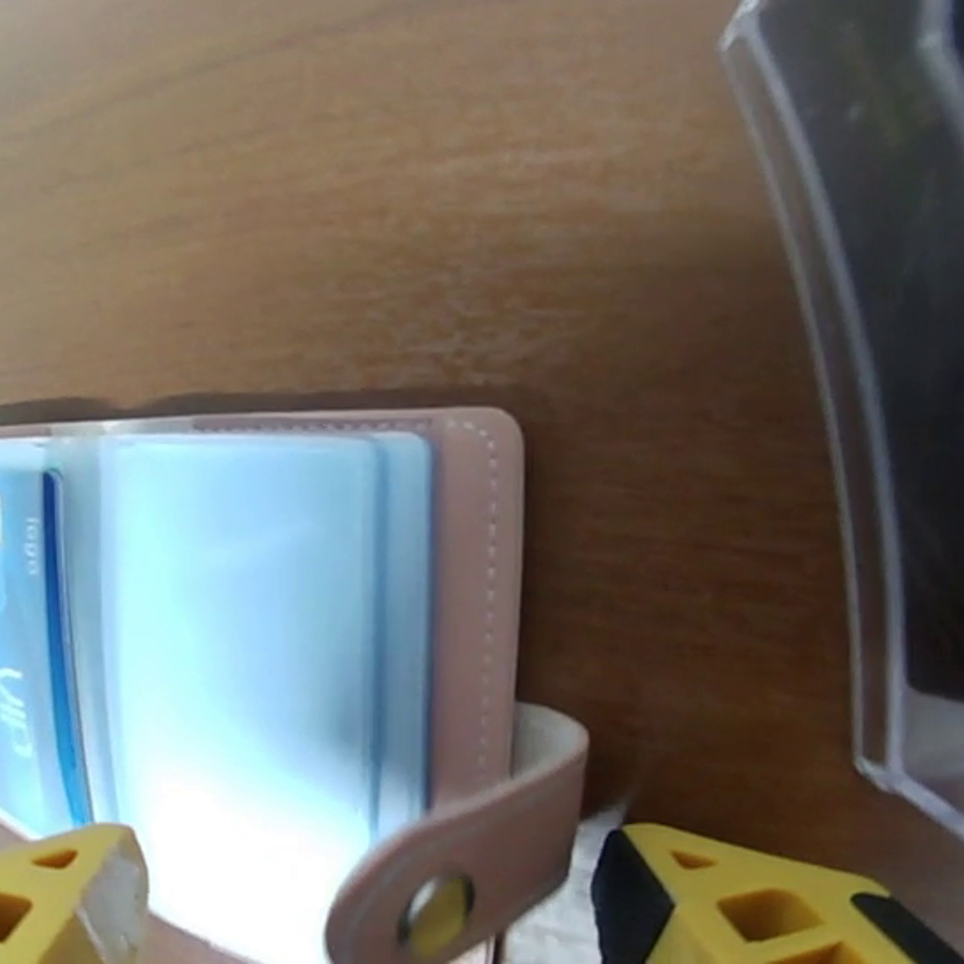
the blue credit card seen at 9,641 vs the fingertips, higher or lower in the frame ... higher
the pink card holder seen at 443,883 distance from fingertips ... 15 millimeters
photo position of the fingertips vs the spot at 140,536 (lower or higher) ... lower
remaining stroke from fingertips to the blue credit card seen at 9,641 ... 56 millimeters
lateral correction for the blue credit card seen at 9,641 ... left
